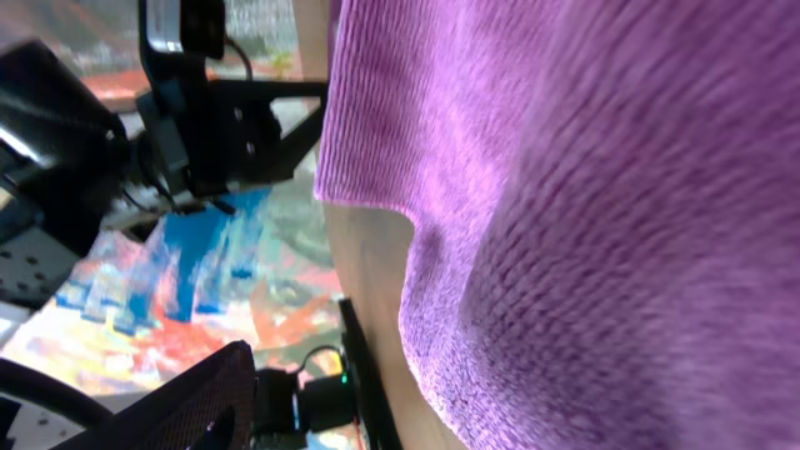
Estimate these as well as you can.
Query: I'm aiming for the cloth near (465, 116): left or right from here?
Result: Right.
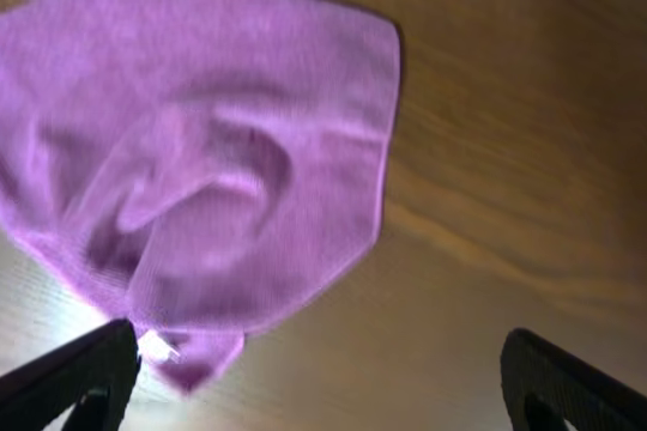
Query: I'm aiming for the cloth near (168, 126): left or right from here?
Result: Left.
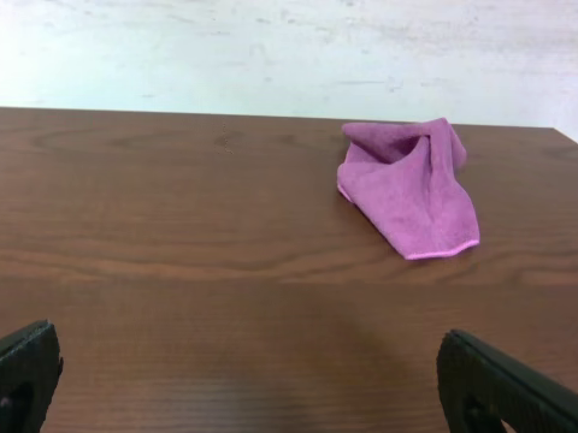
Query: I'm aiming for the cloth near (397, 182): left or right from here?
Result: Right.
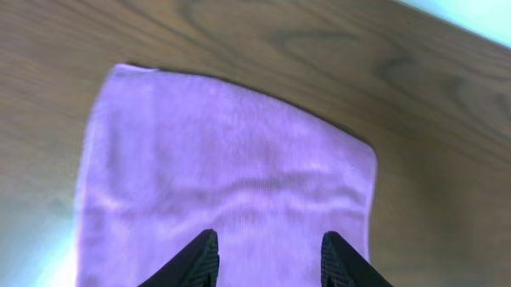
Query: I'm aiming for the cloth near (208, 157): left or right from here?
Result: Left.
